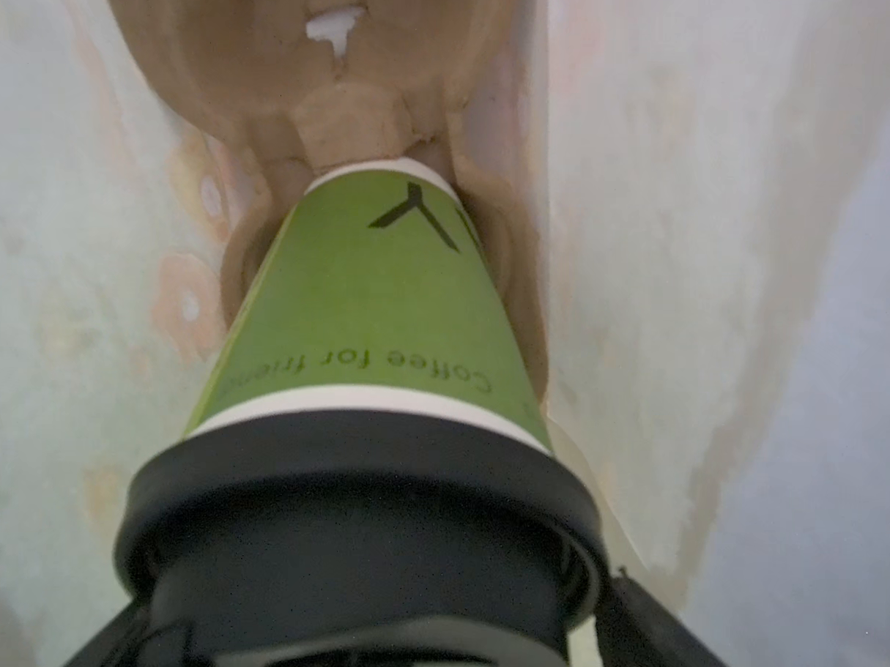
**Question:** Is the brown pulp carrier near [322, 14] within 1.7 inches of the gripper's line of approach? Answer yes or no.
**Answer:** No

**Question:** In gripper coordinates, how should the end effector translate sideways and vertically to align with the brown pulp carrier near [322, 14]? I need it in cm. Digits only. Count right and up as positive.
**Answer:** -1.8, 10.0

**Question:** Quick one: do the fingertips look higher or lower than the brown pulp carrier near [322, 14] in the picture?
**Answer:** Lower

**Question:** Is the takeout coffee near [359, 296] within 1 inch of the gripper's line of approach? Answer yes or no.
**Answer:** No

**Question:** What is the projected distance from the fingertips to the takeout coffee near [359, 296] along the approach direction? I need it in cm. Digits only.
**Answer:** 2.3

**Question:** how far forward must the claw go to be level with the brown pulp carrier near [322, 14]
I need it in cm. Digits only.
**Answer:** 12.7

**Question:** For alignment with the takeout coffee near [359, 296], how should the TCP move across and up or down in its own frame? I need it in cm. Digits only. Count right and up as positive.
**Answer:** -0.3, 5.1

